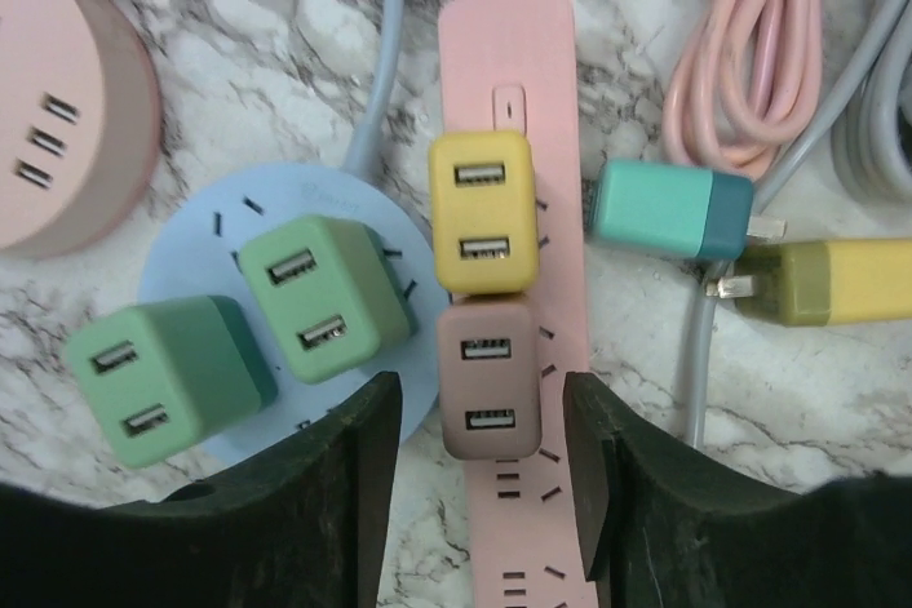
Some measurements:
The teal charger at column 672, row 212: how wide (cm)?

I'd put it at 2.7 cm.

Actual length of the teal charger at column 672, row 212, please. I need it in cm.

It's about 4.7 cm long.

I'd like to know the distance between the pink power strip at column 504, row 38 and the teal charger at column 672, row 212. I need it in cm.

My estimate is 7.7 cm.

